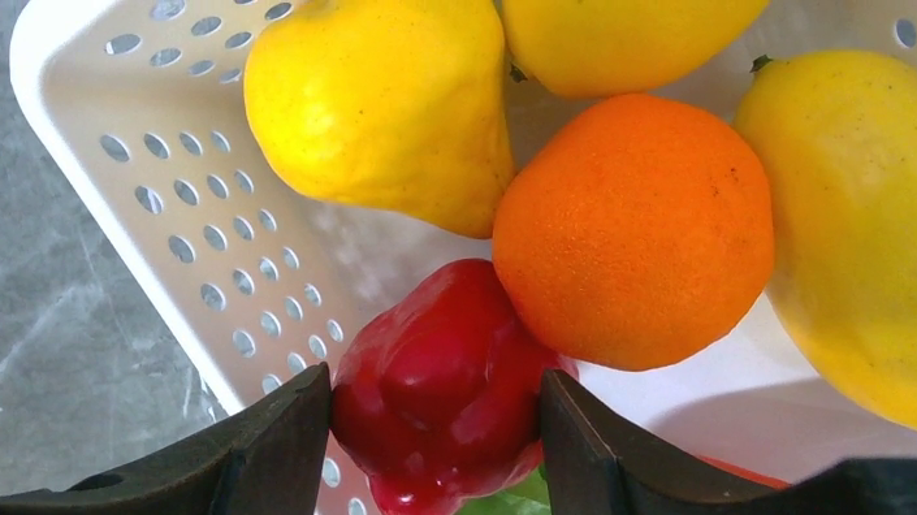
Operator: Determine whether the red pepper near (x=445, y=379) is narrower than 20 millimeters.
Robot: Nope.
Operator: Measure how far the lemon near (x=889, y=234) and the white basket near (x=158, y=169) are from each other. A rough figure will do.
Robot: Approximately 190 millimeters.
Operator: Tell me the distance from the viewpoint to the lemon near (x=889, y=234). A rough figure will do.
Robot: Approximately 139 millimeters.
